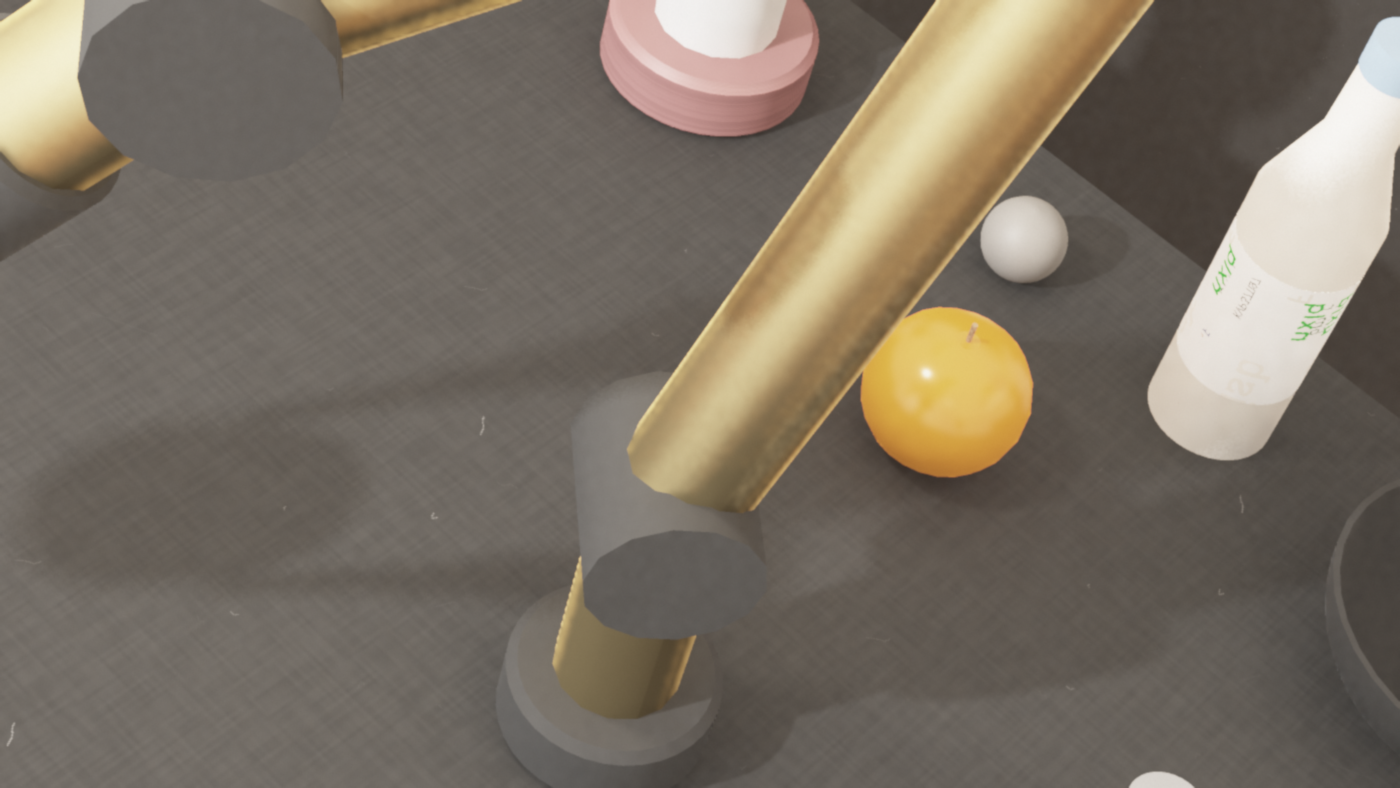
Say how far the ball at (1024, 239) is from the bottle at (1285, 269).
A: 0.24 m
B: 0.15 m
B
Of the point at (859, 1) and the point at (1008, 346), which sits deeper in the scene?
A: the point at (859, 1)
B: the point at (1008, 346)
A
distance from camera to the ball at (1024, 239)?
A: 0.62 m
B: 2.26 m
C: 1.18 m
C
